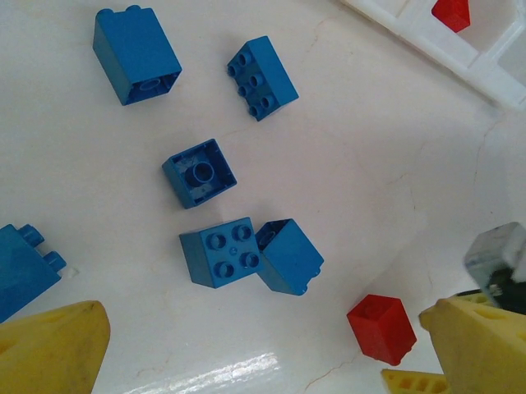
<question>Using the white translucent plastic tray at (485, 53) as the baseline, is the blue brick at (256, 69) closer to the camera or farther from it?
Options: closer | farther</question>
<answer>closer</answer>
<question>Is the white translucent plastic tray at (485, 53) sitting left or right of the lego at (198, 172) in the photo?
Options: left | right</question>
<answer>right</answer>
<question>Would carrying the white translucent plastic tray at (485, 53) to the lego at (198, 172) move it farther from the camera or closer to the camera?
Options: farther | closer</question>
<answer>closer</answer>
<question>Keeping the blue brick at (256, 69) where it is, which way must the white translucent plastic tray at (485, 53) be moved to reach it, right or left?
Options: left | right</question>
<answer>left</answer>
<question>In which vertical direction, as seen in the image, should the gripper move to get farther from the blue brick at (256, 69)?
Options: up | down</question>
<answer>down</answer>
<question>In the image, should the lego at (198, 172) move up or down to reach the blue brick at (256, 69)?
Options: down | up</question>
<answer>up</answer>
